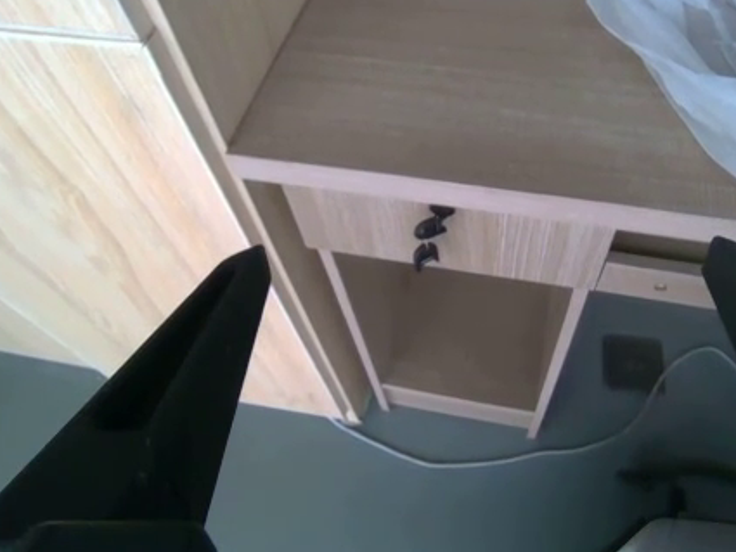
What's farther from the viewpoint: the black handle at (430, 232) or point (348, 449)? -> point (348, 449)
Give the depth of point (631, 269) relative to the camera. Use centimeters. Just the number. -> 45.2
What's the camera's distance to point (567, 11)? Use centimeters. Just the number. -> 49.4
Compute the depth of point (362, 232) in camera coordinates. Use centimeters. Just the number. -> 51.6
What's the z-distance of point (402, 144) from the camera? Use centimeters. Just the number. -> 43.3
Compared with point (716, 128), is point (194, 128) farther from the camera? Answer yes or no. -> Yes
How far do you reckon point (631, 269) is from the black handle at (430, 232)? Use centimeters. Just the number. -> 17.2
